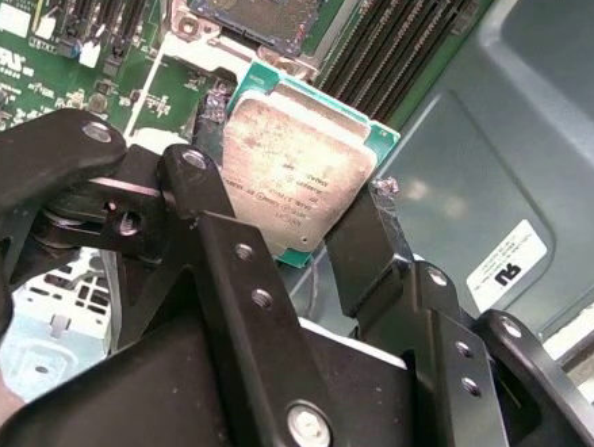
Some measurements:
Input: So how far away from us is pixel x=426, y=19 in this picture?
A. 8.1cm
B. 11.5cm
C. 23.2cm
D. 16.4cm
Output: C. 23.2cm
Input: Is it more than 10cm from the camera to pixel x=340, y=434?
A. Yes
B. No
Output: B. No
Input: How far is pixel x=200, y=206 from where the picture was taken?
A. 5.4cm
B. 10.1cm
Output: B. 10.1cm
